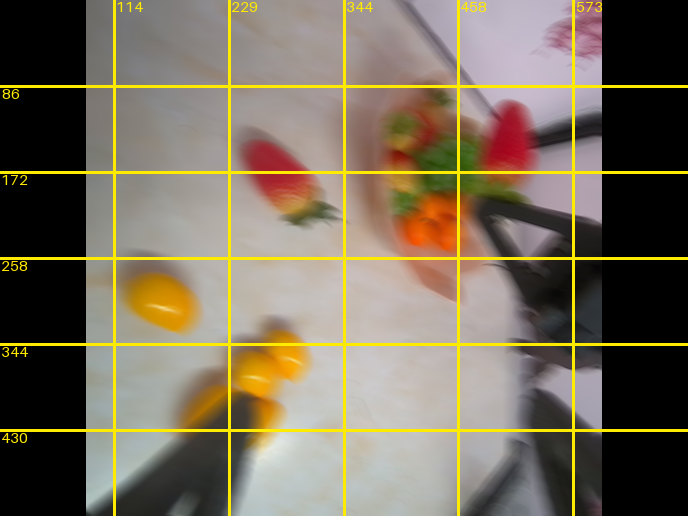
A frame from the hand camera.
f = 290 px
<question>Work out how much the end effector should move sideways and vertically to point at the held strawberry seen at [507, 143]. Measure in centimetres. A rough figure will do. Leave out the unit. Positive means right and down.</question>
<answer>[8, -6]</answer>
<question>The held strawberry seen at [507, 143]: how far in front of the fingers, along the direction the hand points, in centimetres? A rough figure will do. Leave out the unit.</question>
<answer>14</answer>
